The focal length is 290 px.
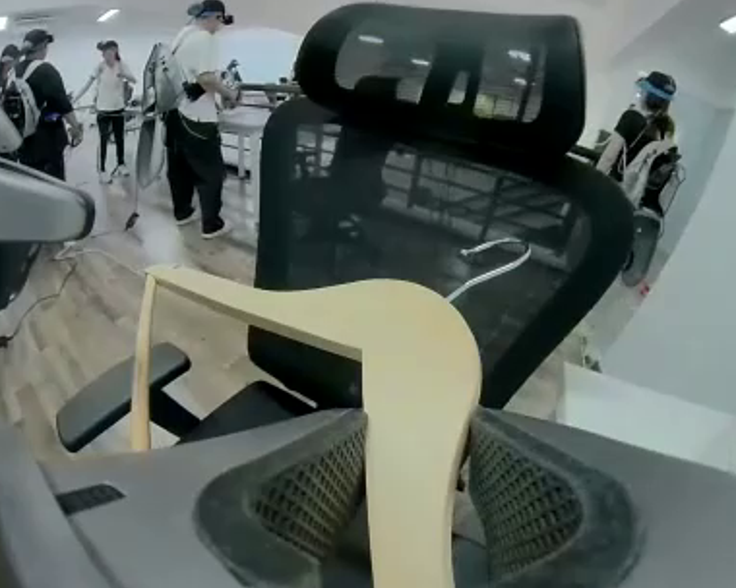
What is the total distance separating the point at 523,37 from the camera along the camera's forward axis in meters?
0.186

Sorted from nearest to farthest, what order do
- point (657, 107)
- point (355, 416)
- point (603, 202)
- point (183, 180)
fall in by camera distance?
point (355, 416) < point (603, 202) < point (657, 107) < point (183, 180)

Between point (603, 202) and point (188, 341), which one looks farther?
point (188, 341)

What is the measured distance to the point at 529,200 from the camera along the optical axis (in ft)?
0.871

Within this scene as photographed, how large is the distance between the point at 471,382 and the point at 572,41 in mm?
282

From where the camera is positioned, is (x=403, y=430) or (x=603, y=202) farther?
(x=603, y=202)

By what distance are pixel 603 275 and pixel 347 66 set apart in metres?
0.376

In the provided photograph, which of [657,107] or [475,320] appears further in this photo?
[657,107]

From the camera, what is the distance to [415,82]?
0.887 feet

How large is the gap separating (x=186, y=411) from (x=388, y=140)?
611 mm

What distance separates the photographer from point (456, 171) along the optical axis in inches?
11.86

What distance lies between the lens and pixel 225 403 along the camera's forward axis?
23.26 inches

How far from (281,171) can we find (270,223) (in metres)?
0.084

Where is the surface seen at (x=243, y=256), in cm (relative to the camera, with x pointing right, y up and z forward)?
(-83.4, 24.1, 192.1)

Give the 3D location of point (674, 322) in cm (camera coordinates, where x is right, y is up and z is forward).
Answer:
(110.5, -13.0, 73.0)

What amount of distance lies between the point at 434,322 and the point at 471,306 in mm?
219

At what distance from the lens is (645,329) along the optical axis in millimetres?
907

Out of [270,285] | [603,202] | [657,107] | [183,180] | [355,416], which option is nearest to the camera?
[355,416]

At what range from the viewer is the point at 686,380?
0.589 metres

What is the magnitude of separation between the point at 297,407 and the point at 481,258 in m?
0.496

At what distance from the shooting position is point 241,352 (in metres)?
1.301

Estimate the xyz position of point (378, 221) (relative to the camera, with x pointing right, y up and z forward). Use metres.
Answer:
(0.012, 0.092, 0.367)

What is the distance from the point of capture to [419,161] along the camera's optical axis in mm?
321
